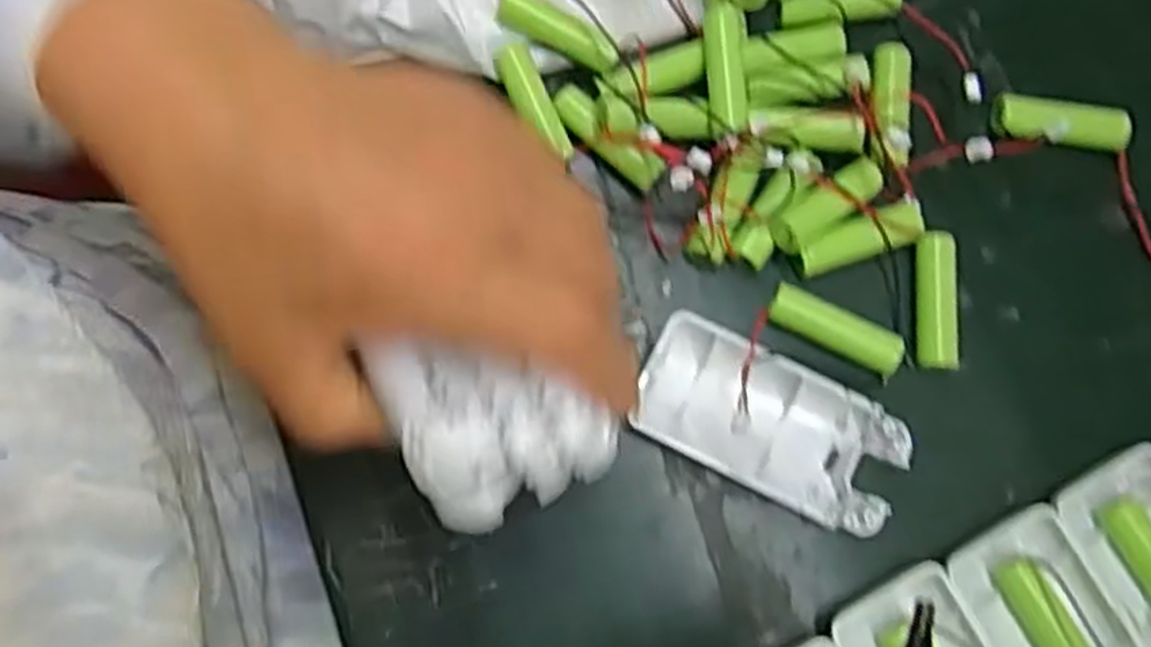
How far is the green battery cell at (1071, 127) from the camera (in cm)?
37.3
